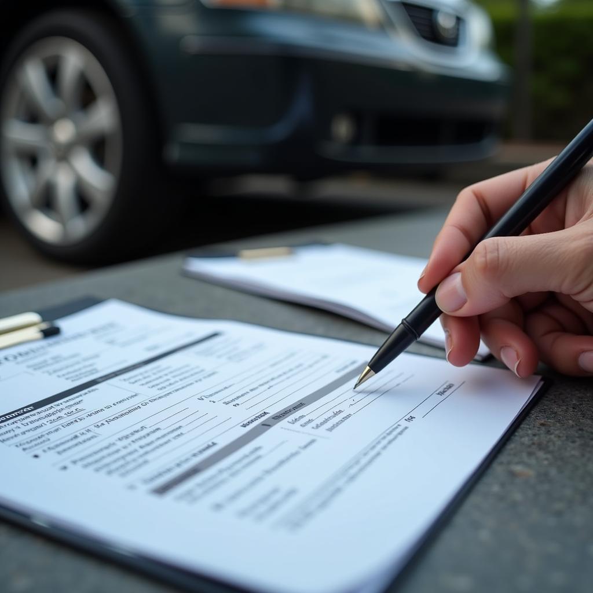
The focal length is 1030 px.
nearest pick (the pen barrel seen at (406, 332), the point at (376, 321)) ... The pen barrel seen at (406, 332)
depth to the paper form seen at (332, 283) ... 62.0 cm
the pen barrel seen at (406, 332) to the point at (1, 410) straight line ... 18.0 cm
